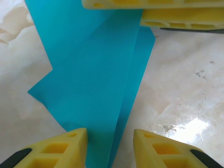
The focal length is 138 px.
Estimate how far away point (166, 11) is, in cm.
5.9
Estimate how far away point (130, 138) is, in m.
0.114
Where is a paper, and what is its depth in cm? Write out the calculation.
Location: (95, 80)
Opposite edges: (36, 84), (139, 84)
Apparent size = 139 - 36 = 103 px
Physical size ≈ 9.0 cm
Distance from the camera = focal length * physical size / apparent size = 138 * 9.0 / 103 = 12.1 cm
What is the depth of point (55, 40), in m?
0.126
